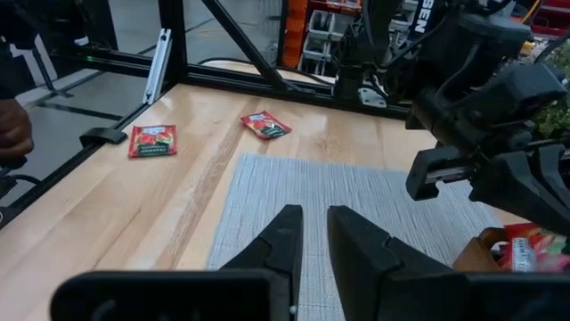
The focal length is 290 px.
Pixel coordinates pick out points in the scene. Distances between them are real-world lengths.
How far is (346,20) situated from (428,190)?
181.4 centimetres

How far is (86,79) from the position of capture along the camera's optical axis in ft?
7.982

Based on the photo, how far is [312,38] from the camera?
197.2cm

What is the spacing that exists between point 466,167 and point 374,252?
0.815ft

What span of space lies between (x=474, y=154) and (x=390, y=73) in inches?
6.48

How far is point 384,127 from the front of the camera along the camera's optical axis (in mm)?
561

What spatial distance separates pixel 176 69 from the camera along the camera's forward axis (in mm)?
588

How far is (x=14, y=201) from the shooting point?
0.315 m

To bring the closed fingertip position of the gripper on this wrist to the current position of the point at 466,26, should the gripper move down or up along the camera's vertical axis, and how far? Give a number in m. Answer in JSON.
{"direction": "up", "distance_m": 0.143}

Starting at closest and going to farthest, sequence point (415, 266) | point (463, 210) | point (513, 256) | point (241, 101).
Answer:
1. point (415, 266)
2. point (513, 256)
3. point (463, 210)
4. point (241, 101)

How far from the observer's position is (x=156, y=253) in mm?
287

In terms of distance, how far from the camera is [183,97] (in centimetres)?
56.6

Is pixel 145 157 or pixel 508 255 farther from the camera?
pixel 145 157

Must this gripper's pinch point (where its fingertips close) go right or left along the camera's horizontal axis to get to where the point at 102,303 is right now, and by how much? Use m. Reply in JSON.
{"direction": "left", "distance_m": 0.034}

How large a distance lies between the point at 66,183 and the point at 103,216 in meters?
0.081

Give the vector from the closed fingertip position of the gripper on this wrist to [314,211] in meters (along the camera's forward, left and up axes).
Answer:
(0.249, -0.023, -0.045)

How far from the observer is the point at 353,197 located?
1.265 ft

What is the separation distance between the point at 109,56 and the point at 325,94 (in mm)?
482

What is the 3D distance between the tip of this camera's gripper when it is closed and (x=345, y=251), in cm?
2.8

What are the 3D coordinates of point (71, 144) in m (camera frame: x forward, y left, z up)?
(0.412, 0.311, 0.023)

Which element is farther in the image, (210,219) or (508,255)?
(210,219)

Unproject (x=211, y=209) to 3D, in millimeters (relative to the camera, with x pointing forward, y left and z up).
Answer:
(341, 90, -59)

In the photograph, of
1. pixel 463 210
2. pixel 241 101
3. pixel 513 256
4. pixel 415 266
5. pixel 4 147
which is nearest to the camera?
pixel 415 266

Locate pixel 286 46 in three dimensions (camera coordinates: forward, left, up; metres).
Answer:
(2.291, 0.011, 0.901)

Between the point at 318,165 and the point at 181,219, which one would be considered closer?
the point at 181,219

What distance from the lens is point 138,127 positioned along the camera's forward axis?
449 mm

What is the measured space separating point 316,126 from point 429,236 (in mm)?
271
